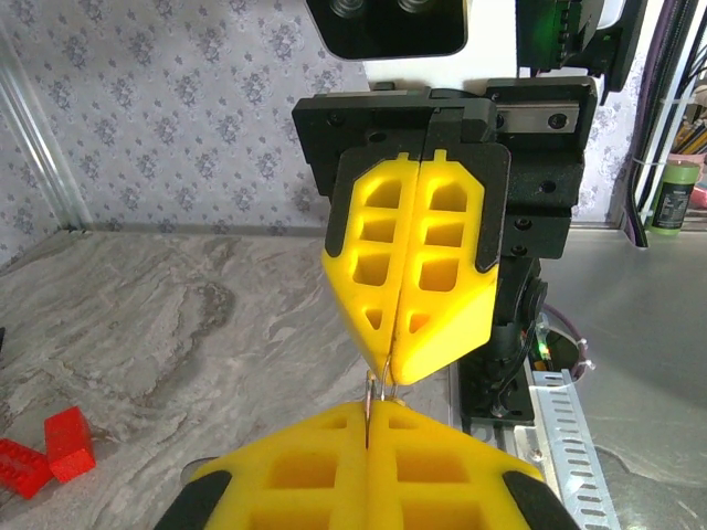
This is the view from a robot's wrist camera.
Of the two, the red block at 69,442 and the marble table at 166,320, which is closest to the camera? Answer in a sentence. -> The red block is nearer.
For the point at 661,181 and the point at 191,167, which is farther from the camera? Answer in a sentence. -> That's the point at 191,167.
Calculate the distance from the marble table at 166,320 to the point at 453,334. Tell me briefly. -> Roughly 541 millimeters in a straight line.
what depth is the point at 59,276 at
Answer in a sentence. -> The camera is 678 millimeters from the point at 59,276.
How far is the point at 266,248 from where the picture was taken? Tell me briefly. -> About 712 millimeters.
Between the point at 40,417 and the point at 453,334, what's closest to the camera? Answer in a sentence. -> The point at 453,334 is closest.
